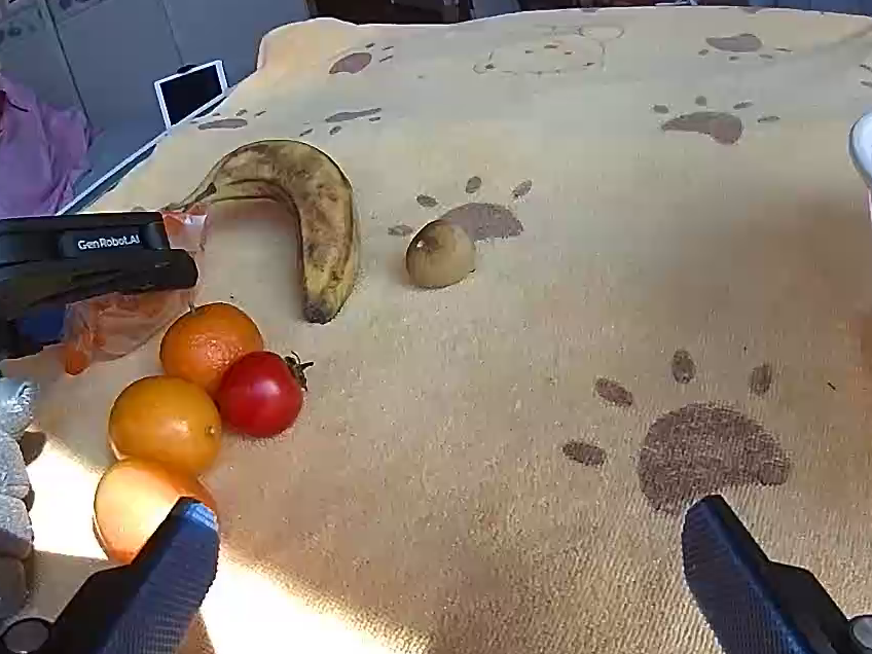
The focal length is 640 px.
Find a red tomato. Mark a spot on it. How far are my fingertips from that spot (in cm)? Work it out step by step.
Where the fingertips would meet: pixel (448, 509), depth ~ 12.9 cm
Red tomato: pixel (259, 395), depth ~ 20.5 cm
Forward = object depth - fingertip depth = 20.5 - 12.9 = 7.6 cm
Right of the fingertips ~ -6.2 cm
Down from the fingertips ~ -1.6 cm
Total distance = sqrt(forward**2 + right**2 + down**2) = sqrt(7.6**2 + (-6.2)**2 + (-1.6)**2) = 9.9 cm
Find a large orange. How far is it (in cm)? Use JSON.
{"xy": [162, 419], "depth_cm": 19.2}
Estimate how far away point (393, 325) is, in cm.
25.0
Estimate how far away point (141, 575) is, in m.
0.084
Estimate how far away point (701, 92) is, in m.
0.346
